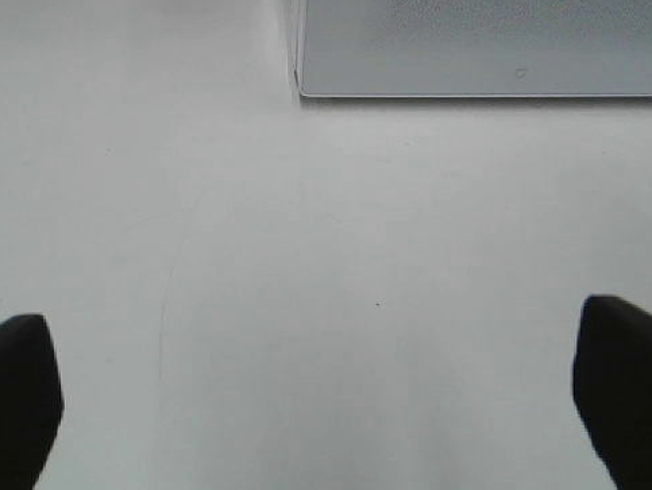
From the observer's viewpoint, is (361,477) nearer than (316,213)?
Yes

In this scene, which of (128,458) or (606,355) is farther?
(128,458)

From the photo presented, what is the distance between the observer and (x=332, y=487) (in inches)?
13.82

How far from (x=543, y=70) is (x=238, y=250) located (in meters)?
0.28

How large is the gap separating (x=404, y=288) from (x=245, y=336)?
0.11 meters

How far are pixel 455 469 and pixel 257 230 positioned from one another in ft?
0.64

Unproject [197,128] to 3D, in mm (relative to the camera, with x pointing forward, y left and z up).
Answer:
(509, 99, 90)

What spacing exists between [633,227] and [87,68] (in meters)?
0.44

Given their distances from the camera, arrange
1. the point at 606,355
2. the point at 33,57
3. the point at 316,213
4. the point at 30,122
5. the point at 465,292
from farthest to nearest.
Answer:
the point at 33,57
the point at 30,122
the point at 316,213
the point at 465,292
the point at 606,355

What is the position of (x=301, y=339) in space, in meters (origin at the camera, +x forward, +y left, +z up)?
(0.402, 0.015, -0.057)

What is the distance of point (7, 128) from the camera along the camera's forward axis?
49.3 cm

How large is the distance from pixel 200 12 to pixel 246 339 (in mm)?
347

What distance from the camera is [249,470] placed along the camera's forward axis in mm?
353

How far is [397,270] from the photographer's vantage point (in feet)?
1.44

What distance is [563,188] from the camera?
0.50 metres

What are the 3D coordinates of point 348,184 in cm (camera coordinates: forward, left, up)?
(48.4, -1.7, 4.4)

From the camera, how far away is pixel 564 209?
19.09 inches

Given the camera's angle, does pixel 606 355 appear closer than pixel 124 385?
Yes

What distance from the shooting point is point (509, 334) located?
16.40 inches

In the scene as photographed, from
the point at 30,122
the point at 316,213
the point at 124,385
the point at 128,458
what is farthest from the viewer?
the point at 30,122

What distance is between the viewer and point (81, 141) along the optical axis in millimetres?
491

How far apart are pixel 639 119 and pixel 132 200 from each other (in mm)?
410

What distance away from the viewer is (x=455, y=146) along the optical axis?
0.52m
